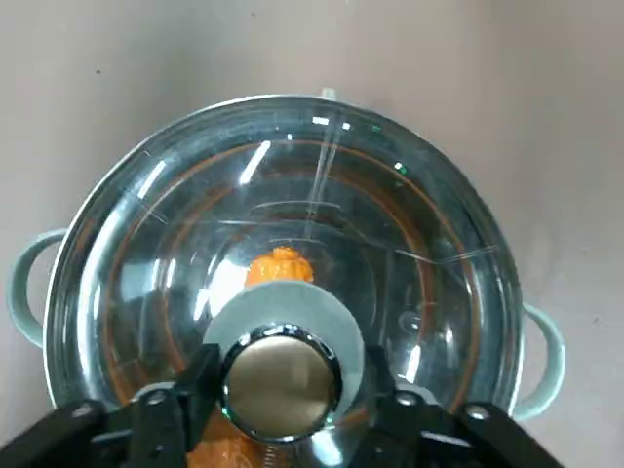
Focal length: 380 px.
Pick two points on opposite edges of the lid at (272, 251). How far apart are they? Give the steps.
Actual span ≈ 22.0 cm
Endpoints: (61, 249), (509, 255)
Span in the image = √((509 - 61)² + (255 - 249)²) = 448 px
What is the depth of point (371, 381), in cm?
12.4
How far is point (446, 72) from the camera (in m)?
0.332
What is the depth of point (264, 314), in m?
0.136
